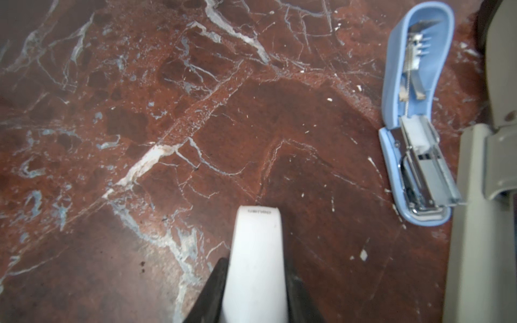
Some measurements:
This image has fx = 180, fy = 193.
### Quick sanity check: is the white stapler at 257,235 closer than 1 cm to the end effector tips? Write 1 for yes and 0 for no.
0

